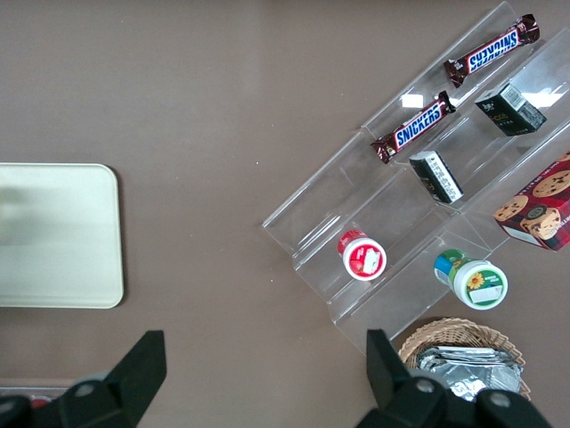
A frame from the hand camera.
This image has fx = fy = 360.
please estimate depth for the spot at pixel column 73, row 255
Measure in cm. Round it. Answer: Maybe 62 cm.
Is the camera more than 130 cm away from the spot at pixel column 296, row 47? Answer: No
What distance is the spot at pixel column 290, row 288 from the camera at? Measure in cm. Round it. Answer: 62 cm, roughly.
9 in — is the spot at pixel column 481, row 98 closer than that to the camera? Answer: No
